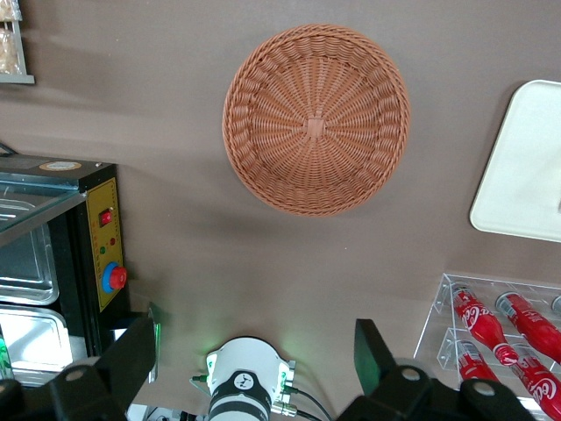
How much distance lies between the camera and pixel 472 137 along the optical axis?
582 millimetres

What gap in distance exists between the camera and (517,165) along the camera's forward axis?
0.594m

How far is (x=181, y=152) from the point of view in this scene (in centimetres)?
61.5

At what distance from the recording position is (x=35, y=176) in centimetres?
51.7

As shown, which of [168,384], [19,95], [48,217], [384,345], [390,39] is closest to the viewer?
[384,345]

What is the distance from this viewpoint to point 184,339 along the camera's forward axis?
2.526 ft

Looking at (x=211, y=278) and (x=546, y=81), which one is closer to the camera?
(x=546, y=81)

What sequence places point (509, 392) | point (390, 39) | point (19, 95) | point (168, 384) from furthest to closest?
point (168, 384) > point (19, 95) > point (390, 39) > point (509, 392)

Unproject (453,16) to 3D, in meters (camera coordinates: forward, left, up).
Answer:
(0.519, -0.263, 0.306)

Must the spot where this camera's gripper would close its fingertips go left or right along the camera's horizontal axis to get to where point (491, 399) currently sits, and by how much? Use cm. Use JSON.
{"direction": "right", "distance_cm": 6.8}

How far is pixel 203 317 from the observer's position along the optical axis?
74.5 centimetres

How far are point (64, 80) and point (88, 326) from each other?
433 millimetres

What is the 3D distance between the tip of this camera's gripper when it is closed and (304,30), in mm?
456

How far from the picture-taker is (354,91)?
555 mm

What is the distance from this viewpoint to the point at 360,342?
5.36 inches

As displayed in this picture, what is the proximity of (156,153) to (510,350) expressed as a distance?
0.687 meters

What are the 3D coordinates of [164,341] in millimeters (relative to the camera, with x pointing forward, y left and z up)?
(775, 271, -289)

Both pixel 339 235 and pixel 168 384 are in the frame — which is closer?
pixel 339 235

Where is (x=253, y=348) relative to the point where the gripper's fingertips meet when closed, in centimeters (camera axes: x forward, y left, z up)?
(55.6, 5.0, -23.1)

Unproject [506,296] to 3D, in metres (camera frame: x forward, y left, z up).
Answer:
(0.674, -0.446, -0.163)

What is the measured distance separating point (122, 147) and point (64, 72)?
15.0cm

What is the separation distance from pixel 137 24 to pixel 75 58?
0.123 m

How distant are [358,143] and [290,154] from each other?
0.118 meters

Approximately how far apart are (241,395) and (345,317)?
0.261 m

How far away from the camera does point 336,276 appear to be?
27.28 inches

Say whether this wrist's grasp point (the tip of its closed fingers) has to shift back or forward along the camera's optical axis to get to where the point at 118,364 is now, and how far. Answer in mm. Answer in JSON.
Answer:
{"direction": "back", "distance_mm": 47}
